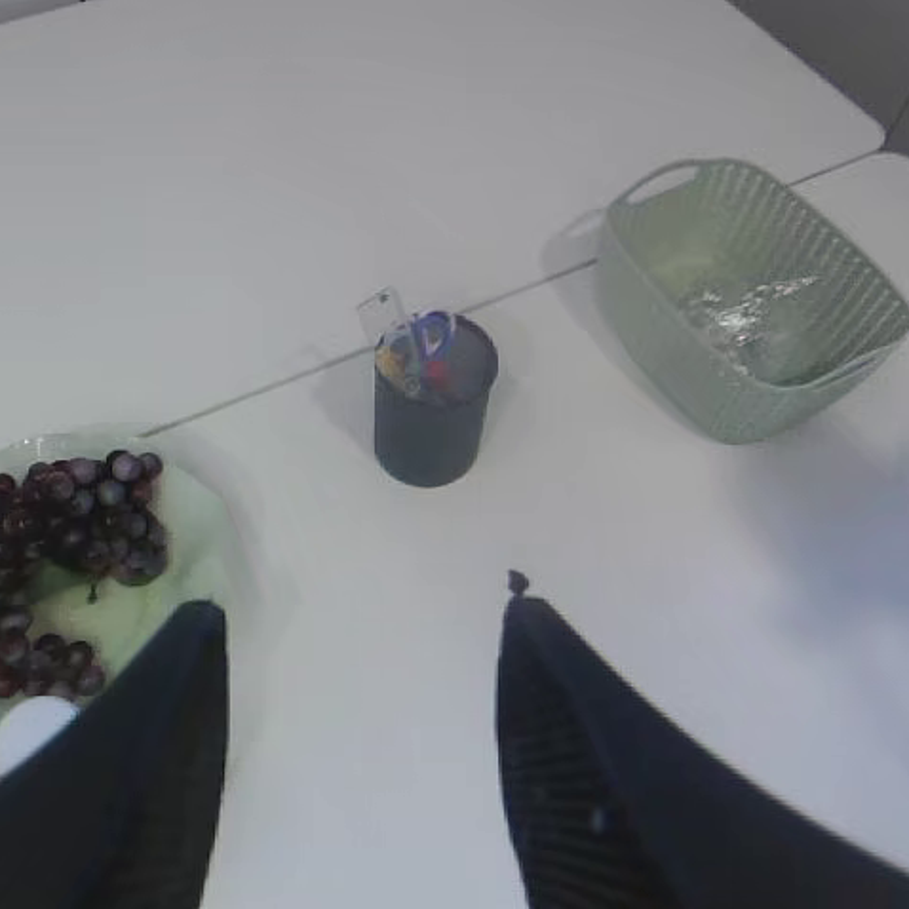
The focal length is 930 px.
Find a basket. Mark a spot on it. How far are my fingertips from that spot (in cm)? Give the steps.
Where the fingertips would meet: pixel (363, 668), depth ≈ 12.0 cm
Basket: pixel (738, 299), depth ≈ 73.5 cm
Forward = object depth - fingertip depth = 73.5 - 12.0 = 61.5 cm
Right of the fingertips ≈ 30.5 cm
Down from the fingertips ≈ -12.7 cm
Total distance = √(forward² + right² + down²) = √(61.5² + 30.5² + (-12.7)²) = 69.8 cm
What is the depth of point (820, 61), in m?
1.211
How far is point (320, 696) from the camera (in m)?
0.599
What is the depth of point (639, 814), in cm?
7.2
